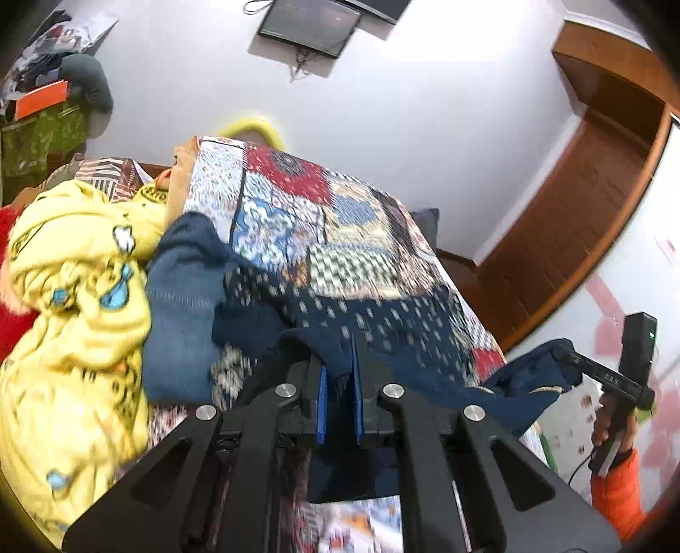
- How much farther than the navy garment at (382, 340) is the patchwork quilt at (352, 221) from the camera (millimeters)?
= 262
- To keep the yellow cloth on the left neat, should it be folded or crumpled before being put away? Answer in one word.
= Folded
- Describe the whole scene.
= A black gripper is holding dark navy fabric above a surface covered with a colourful patchwork cloth. A bright yellow patterned cloth and folded blue fabric lie on the left, and a brown door stands in the background on the right. Another person's arm in an orange sleeve holds a black device at the right edge.
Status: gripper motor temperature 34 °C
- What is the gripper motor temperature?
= The gripper motor temperature is 34 °C.
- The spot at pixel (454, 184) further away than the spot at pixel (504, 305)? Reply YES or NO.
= NO.
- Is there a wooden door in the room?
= Yes, there is a brown wooden door on the right side.
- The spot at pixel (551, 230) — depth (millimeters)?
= 1531
